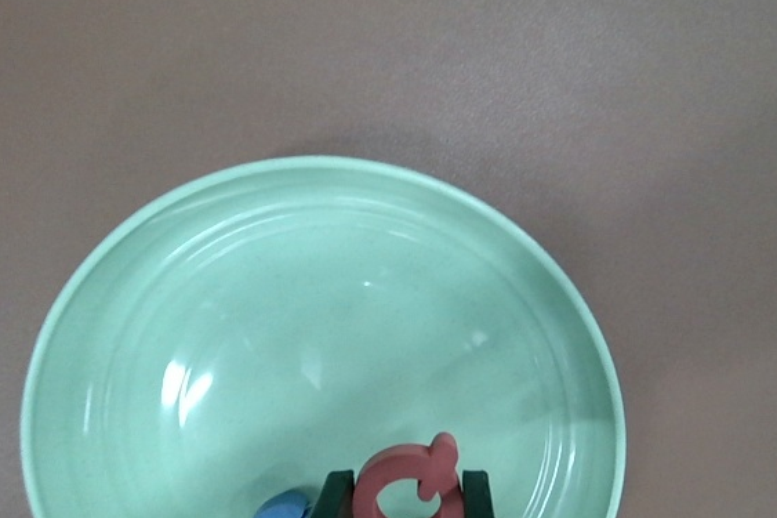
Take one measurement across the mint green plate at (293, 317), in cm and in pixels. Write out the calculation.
True size ≈ 18.4 cm
Edge pixels: (24, 395), (602, 338)
Size in pixels = √((602 - 24)² + (395 - 338)²) = 581 px
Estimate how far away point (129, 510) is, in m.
0.194
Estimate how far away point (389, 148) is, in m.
0.184
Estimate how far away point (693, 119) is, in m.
0.185
